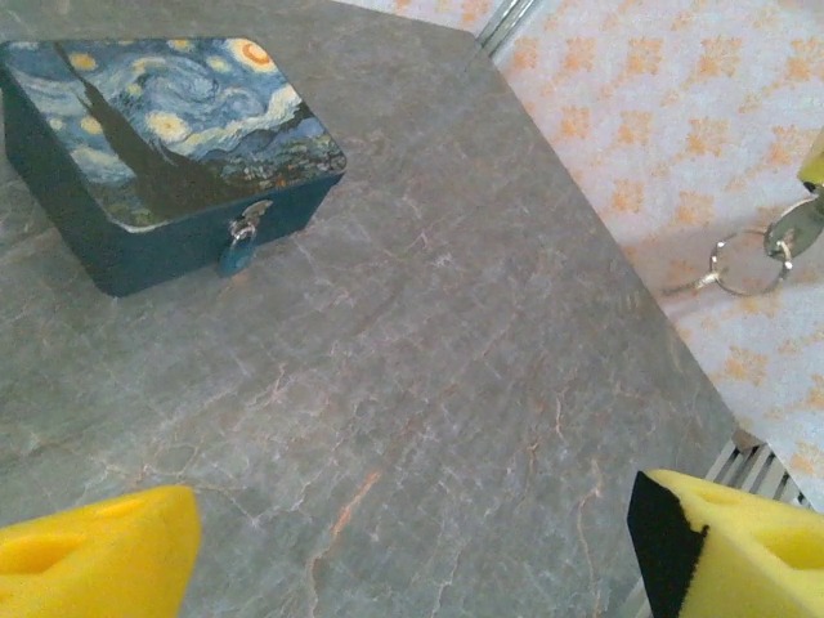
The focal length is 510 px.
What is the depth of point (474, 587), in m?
0.34
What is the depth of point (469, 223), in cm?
54.8
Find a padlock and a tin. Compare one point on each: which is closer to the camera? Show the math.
Padlock: at (238, 251), depth: about 34.3 cm
Tin: at (168, 142), depth: about 29.0 cm
Depths: 29.0 < 34.3
Answer: tin
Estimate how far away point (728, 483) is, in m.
0.59
